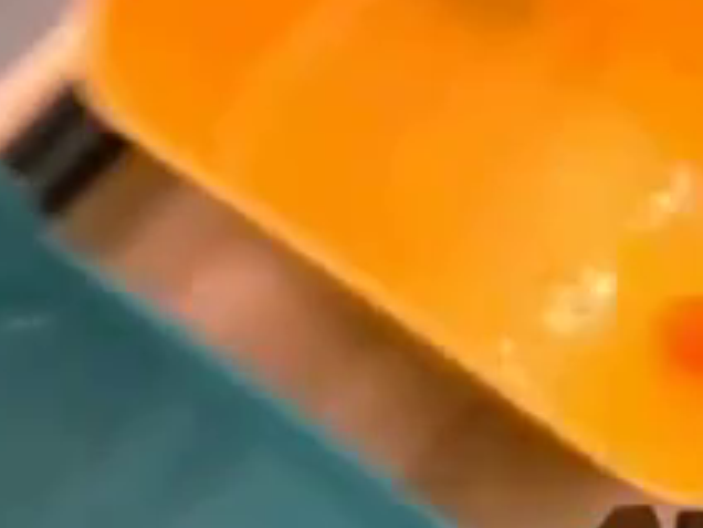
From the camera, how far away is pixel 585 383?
1.015 feet

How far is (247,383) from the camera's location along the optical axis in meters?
0.27

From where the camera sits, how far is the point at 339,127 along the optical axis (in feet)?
1.12

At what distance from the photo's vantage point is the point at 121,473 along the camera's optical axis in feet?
1.03

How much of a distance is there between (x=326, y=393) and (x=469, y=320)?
4.7cm

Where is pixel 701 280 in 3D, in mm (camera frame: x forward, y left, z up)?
(318, -107, -4)

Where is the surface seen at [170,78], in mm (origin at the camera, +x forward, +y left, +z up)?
(309, 46, 49)

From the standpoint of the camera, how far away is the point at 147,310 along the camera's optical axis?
279mm

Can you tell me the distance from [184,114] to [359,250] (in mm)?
61

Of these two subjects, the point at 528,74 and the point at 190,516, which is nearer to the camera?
the point at 190,516

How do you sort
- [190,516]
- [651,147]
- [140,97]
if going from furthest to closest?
[651,147] → [190,516] → [140,97]

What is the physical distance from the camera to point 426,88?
34.3 cm

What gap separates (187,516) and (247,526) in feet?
0.06

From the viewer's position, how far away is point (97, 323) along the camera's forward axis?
327mm

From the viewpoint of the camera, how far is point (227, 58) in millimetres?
331

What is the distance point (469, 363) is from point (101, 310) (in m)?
0.13

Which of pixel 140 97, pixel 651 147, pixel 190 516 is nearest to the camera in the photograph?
pixel 140 97

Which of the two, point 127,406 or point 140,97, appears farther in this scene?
point 127,406

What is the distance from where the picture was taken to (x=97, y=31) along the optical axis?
271 millimetres

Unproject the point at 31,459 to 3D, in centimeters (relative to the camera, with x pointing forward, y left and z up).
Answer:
(31.7, 8.7, -5.5)

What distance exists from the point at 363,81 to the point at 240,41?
3.9 centimetres

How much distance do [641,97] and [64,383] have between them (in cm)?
19.3

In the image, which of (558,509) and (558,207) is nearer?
(558,509)
